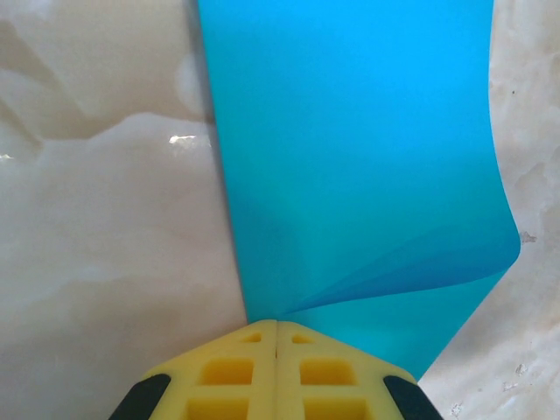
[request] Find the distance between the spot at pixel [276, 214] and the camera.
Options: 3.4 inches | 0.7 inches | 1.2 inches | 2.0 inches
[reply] 3.4 inches
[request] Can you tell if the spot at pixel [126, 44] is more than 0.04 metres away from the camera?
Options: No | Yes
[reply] Yes
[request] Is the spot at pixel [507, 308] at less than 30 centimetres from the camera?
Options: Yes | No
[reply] Yes
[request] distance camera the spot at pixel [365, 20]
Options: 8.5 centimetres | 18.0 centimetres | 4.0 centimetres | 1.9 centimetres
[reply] 8.5 centimetres
